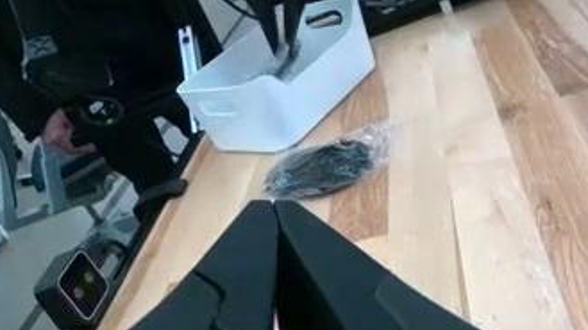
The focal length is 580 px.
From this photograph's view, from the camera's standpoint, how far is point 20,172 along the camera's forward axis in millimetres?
1833

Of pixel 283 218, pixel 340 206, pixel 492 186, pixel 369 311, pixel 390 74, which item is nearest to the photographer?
pixel 369 311

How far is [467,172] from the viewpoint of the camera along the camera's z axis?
1.393ft

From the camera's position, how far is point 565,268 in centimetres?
31.8

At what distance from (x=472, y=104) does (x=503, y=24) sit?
0.162m

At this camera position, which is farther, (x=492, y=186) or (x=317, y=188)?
(x=317, y=188)

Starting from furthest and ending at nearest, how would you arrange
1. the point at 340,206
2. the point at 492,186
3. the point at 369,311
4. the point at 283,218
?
the point at 340,206
the point at 492,186
the point at 283,218
the point at 369,311

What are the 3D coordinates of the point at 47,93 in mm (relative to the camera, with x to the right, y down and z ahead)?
(-373, -107, 840)

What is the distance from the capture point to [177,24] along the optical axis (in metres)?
0.775

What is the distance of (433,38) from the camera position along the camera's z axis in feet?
2.174

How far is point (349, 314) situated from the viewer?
0.220 ft

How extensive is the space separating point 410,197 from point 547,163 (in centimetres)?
8.9

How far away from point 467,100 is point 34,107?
0.983 m

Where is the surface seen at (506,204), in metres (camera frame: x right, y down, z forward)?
(0.128, 0.023, 0.378)

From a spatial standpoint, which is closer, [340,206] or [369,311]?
[369,311]

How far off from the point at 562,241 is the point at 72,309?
33.7 cm

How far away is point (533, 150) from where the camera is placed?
1.359 ft

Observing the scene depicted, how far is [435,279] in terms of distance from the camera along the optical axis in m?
0.347

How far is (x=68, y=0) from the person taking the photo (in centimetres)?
119.6

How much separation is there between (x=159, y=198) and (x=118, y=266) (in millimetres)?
107

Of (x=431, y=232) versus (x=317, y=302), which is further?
(x=431, y=232)

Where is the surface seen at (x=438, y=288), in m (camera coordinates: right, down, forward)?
(0.078, 0.067, 0.341)

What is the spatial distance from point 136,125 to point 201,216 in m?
0.417
